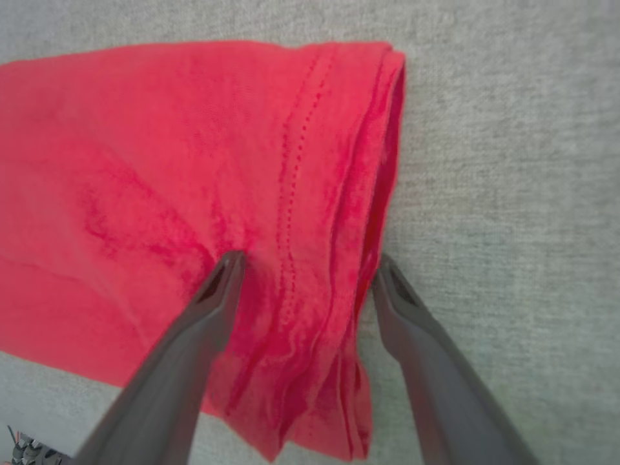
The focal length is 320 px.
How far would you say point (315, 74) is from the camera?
8.4 centimetres

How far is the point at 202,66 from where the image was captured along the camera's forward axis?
96 mm

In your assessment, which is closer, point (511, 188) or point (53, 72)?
point (511, 188)

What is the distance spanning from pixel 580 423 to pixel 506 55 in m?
0.10

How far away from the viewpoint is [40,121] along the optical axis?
12.8cm

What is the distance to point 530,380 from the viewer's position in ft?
0.29

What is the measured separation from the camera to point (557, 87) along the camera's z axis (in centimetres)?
8.1

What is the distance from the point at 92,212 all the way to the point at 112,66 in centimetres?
5.6

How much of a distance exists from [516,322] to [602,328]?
0.065ft

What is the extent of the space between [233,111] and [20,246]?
0.431 ft

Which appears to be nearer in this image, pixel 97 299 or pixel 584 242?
pixel 584 242

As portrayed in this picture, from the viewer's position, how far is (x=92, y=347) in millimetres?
136

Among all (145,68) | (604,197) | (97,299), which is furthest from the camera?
(97,299)

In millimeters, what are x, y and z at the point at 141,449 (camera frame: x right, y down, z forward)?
(-29, 38, 53)

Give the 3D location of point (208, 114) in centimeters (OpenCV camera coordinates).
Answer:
(-3.2, -3.7, 9.9)

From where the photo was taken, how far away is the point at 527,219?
0.09 m

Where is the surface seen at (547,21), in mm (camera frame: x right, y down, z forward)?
(60, -54, 81)

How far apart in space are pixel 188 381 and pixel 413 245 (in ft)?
0.23

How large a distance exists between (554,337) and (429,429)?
4.7cm

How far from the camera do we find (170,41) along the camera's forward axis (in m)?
0.11

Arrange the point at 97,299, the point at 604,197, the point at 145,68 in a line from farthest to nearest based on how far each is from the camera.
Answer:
the point at 97,299, the point at 145,68, the point at 604,197

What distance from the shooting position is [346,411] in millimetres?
100

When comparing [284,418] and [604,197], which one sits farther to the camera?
[284,418]
